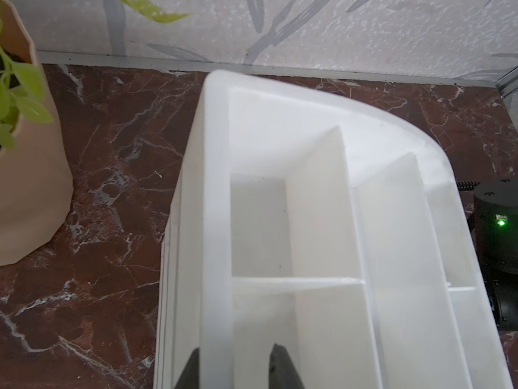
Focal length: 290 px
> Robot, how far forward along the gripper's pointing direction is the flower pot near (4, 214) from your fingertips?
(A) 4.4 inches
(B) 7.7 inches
A
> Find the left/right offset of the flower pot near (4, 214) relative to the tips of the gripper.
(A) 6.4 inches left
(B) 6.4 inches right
A
